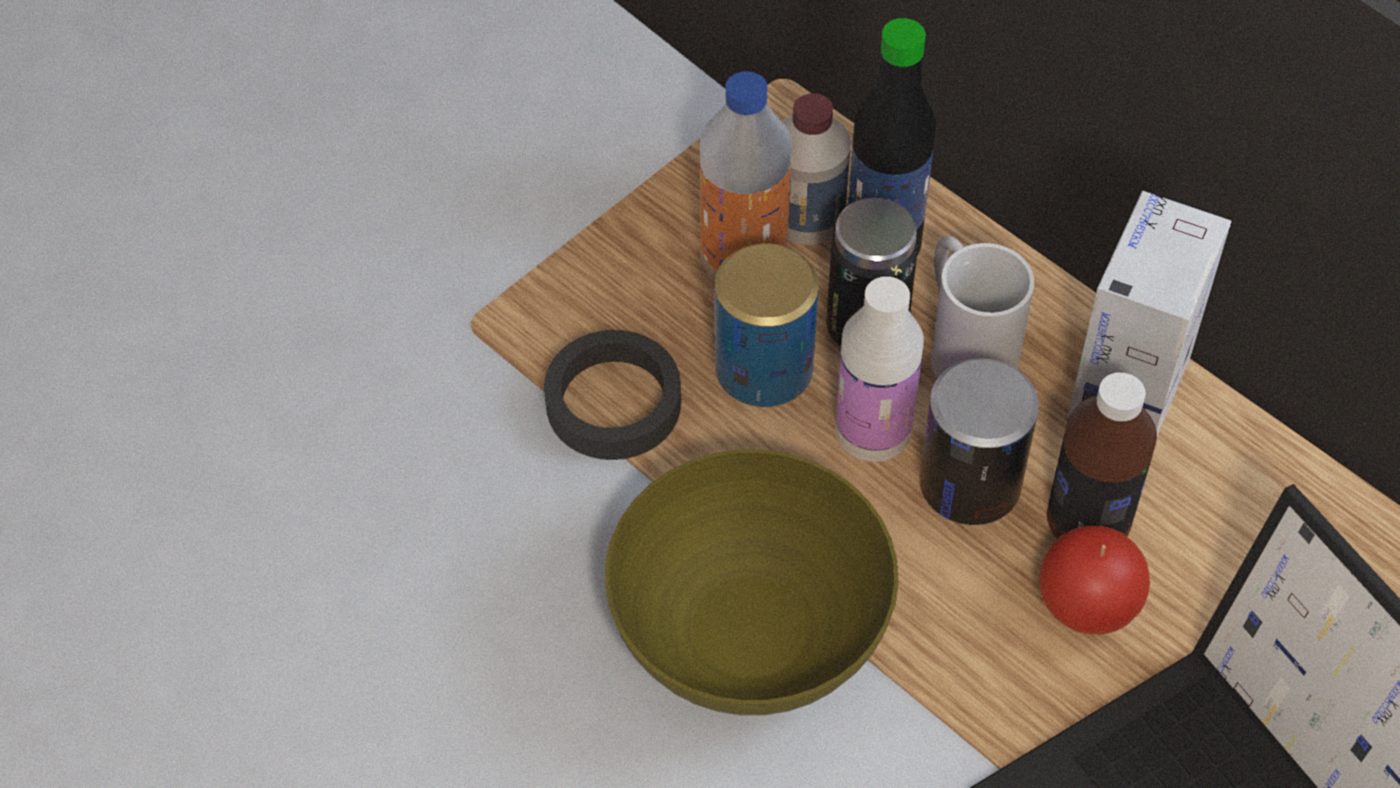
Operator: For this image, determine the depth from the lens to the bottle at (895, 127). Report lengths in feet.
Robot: 5.2 feet.
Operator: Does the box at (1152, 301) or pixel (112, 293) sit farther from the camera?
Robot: Pixel (112, 293).
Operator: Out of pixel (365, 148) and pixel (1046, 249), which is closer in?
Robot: Pixel (365, 148).
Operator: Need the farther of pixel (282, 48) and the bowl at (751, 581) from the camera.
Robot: Pixel (282, 48).
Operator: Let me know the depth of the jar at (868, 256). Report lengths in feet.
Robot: 5.2 feet.
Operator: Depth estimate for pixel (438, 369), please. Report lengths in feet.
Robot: 5.5 feet.
